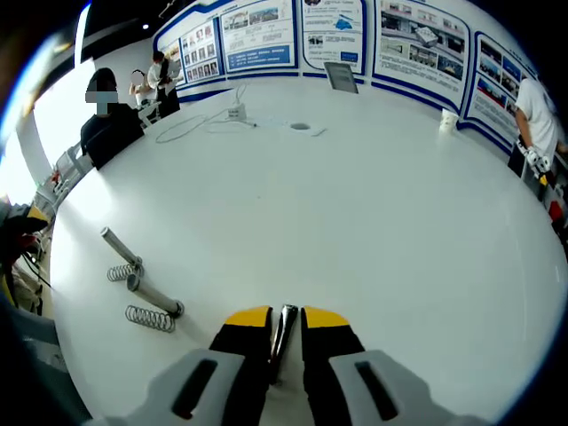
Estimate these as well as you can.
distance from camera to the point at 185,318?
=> 0.118 m
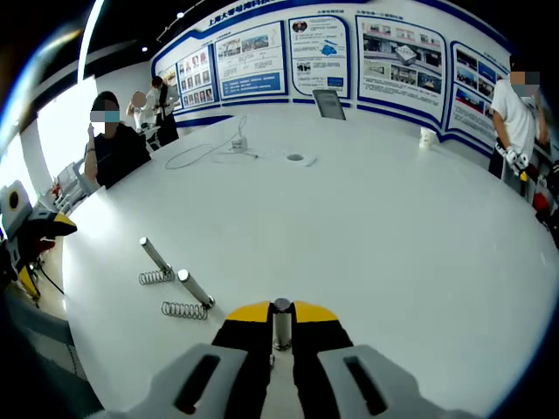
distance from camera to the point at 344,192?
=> 0.307 m
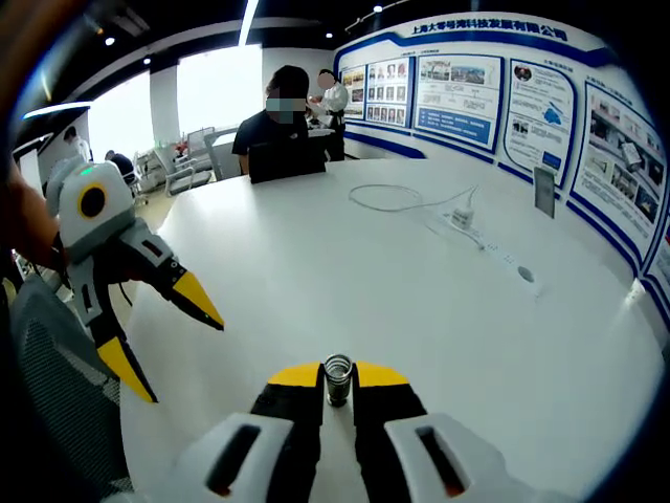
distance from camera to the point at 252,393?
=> 0.153 m
